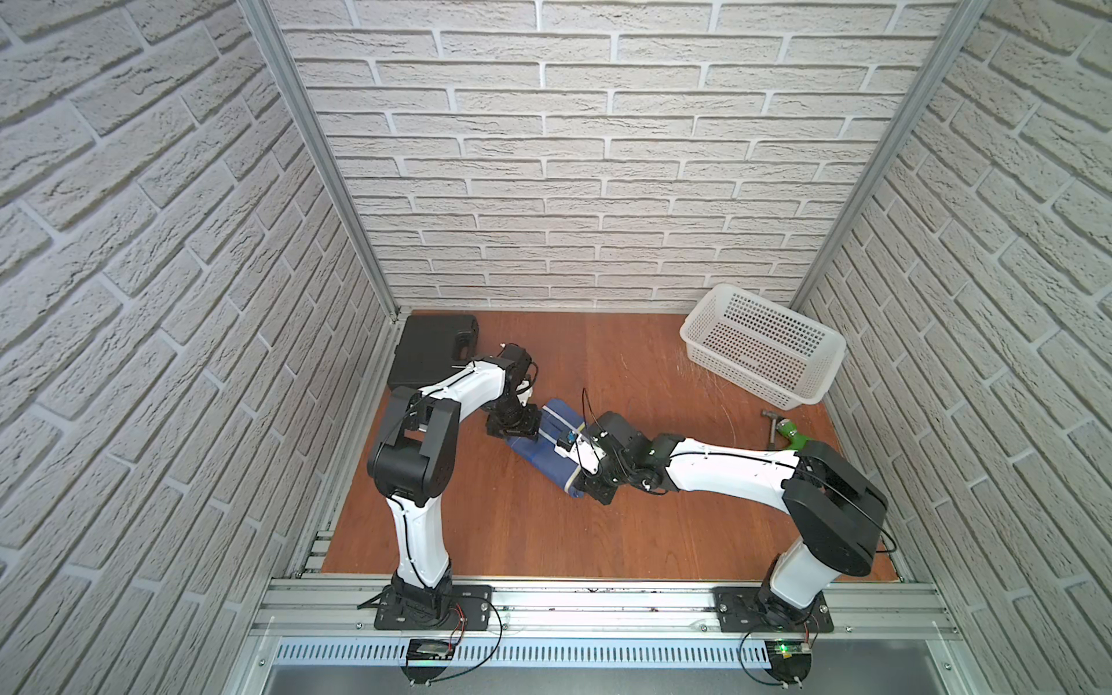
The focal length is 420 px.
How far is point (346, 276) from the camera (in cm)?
102.9
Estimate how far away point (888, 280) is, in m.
0.896
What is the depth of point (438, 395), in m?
0.567
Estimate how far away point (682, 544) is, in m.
0.833
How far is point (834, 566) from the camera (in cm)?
48.1
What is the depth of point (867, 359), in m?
0.953
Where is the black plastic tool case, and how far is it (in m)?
(429, 345), 1.071 m
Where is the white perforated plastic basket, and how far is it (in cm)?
(782, 357), 112.0 cm
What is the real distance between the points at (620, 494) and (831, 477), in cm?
46.8
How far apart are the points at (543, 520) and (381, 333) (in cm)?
73.9
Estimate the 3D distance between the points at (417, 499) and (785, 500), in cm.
43.6
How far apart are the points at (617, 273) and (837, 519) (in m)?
0.833
